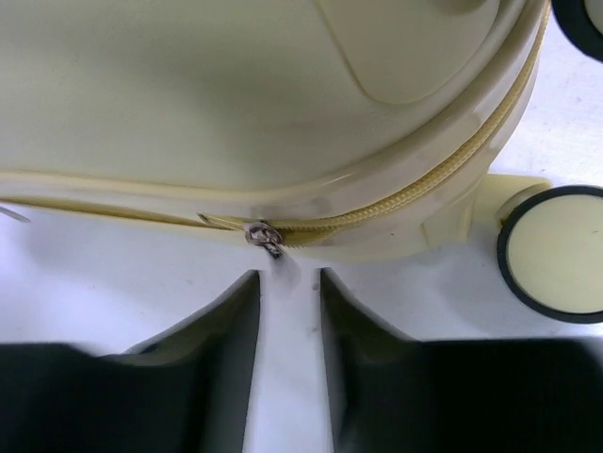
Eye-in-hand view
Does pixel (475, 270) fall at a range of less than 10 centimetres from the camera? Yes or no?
No.
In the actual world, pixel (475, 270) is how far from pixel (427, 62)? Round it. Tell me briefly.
Estimated: 16 centimetres.
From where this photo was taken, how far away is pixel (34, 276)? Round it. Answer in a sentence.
Its depth is about 37 centimetres.
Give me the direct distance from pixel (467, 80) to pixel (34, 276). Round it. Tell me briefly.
About 43 centimetres, straight-line.
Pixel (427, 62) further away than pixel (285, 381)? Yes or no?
No.
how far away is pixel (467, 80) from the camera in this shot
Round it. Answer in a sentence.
It's 9 centimetres away.
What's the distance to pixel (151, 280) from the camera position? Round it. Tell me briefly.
30 centimetres, roughly.
